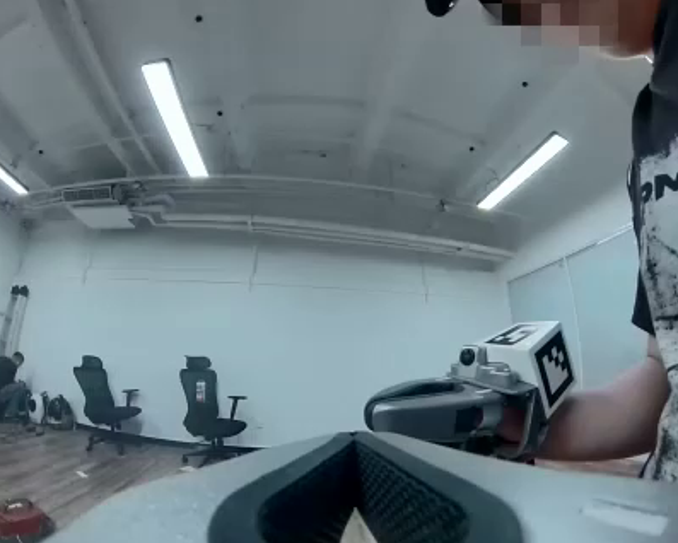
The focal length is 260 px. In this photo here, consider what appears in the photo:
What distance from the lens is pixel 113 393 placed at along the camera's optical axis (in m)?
2.478

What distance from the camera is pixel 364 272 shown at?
3590mm

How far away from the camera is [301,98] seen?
8.282 feet

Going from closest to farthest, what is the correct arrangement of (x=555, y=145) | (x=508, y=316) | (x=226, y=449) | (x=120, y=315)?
(x=555, y=145) < (x=226, y=449) < (x=120, y=315) < (x=508, y=316)

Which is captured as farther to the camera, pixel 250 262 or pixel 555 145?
pixel 250 262

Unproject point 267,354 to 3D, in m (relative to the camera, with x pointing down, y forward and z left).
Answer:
(1.006, 3.004, 0.891)

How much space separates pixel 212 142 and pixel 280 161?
0.904 metres

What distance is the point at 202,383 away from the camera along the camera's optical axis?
2174mm

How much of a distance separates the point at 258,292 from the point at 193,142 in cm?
191.0

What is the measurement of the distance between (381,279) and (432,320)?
94.5 centimetres

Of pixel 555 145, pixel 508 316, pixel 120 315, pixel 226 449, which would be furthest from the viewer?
pixel 508 316

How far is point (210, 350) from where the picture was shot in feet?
9.532

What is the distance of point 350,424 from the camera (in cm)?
284.6

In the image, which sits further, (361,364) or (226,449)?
(361,364)

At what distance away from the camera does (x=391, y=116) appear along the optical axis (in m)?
2.729

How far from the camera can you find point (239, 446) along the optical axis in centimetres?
255.4

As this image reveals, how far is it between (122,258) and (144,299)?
30.46 inches

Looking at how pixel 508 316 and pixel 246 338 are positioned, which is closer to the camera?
pixel 246 338

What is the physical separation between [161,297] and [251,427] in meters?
2.047

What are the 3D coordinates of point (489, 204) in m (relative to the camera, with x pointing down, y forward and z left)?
(-0.791, 2.635, -1.658)

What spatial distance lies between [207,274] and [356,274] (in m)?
2.006

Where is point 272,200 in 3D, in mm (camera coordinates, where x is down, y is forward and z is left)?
(-996, 3537, 919)

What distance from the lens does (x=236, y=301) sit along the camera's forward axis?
10.429 feet
